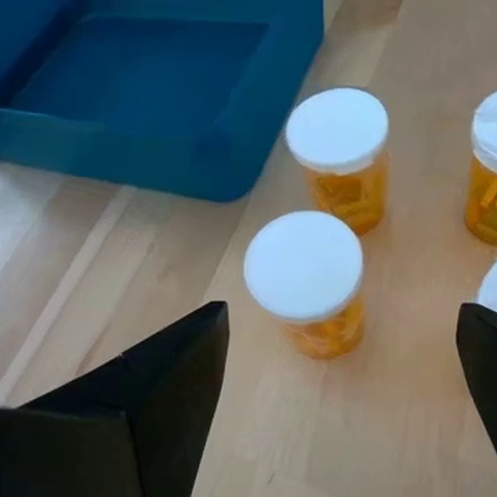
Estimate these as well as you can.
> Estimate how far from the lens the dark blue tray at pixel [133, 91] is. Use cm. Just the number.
34
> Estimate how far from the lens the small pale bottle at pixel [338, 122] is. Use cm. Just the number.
20
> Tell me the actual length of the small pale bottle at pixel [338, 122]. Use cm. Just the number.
7
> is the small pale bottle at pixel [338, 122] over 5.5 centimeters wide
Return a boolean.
False
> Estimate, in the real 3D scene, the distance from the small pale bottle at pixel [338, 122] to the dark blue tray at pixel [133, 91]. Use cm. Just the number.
22
